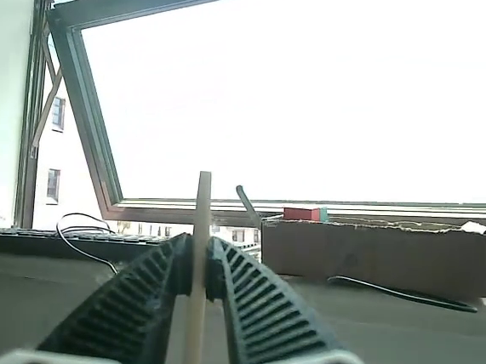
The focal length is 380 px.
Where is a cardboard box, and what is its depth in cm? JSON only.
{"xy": [433, 262], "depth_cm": 29.4}
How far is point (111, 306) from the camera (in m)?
0.09
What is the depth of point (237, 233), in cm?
75.6
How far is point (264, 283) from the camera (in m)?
0.10
